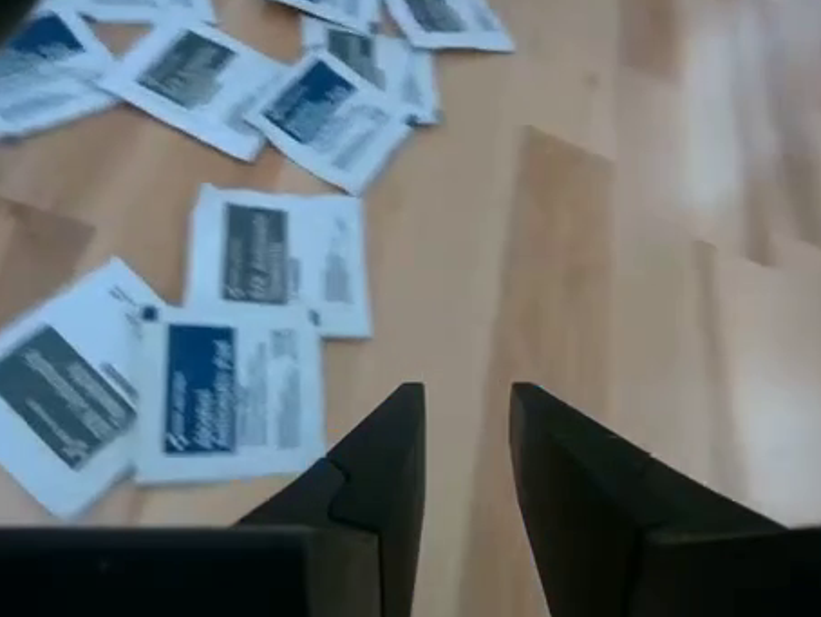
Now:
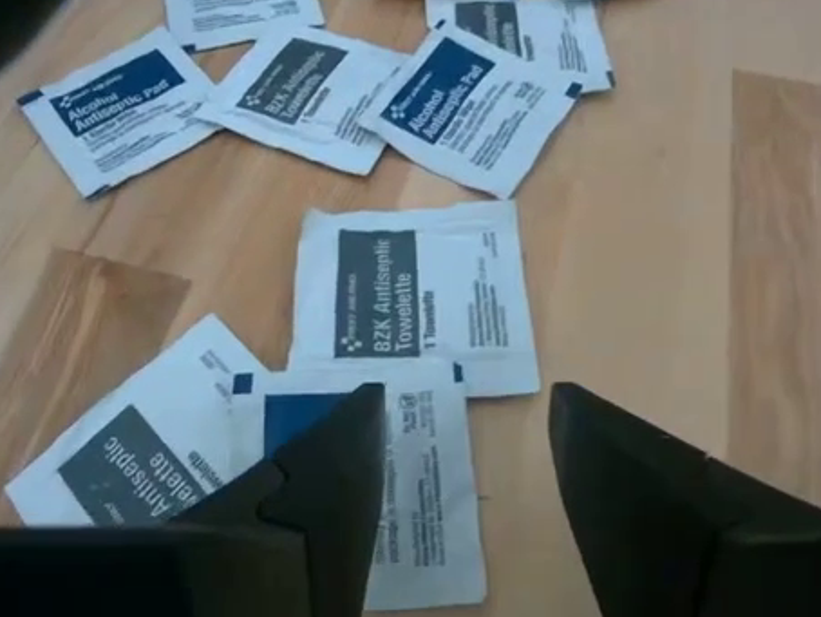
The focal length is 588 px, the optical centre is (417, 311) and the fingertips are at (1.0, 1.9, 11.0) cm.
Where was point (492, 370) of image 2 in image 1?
[339, 318]
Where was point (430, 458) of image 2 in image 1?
[293, 376]
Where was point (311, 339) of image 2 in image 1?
[203, 284]
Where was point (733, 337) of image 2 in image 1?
[497, 313]
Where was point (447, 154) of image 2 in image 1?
[314, 155]
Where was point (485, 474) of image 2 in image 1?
[329, 389]
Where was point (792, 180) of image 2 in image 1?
[548, 209]
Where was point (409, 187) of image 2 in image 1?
[282, 176]
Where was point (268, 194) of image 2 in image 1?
[165, 165]
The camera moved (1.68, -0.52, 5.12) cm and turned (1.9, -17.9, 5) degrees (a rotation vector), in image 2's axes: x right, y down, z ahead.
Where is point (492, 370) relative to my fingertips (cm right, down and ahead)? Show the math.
Same point in image 1: (339, 318)
Lens distortion: small
Without the rotation = (339, 318) rotated by (-1.9, 17.9, -5) degrees = (526, 336)
Parallax in x = 526 − 492 = 34 px
Pixels from centre = 526 − 417 = 109 px
Depth = (focal length × move right − pixels from centre × move ahead) / parallax = (588 × 1.68 − 109 × 5.12) / 34 = (987.84 − 558.08) / 34 = 429.76 / 34 = 12.6 cm
Right of the camera = (x − centre x) × depth / focal length = (492 − 417) × 12.6 / 588 = 1.6 cm
Down from the camera = (y − centre y) × depth / focal length = (370 − 311) × 12.6 / 588 = 1.3 cm
Offset = (right, down, depth) − fingertips = (1.6, 1.3, 12.6) − (1.0, 1.9, 11.0) = (0.6, -0.6, 1.6) cm
Between the fingers? no
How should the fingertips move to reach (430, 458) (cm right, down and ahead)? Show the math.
Same point in image 1: (293, 376)
Lens distortion: small
Without the rotation = (293, 376) rotated by (-1.9, 17.9, -5) degrees = (485, 397)
Parallax in y = 397 − 458 = -61 px
Pixels from centre = 397 − 311 = 86 px
Depth = (focal length × move down − pixels from centre × move ahead) / parallax = (588 × (-0.52) − 86 × 5.12) / (-61) = (-305.76 − 440.32) / (-61) = -746.08 / (-61) = 12.2 cm
Right of the camera = (x − centre x) × depth / focal length = (430 − 417) × 12.2 / 588 = 0.3 cm
Down from the camera = (y − centre y) × depth / focal length = (458 − 311) × 12.2 / 588 = 3.0 cm
Offset = (right, down, depth) − fingertips = (0.3, 3.0, 12.2) − (1.0, 1.9, 11.0) = (-0.7, 1.1, 1.2) cm
Between the fingers? maybe
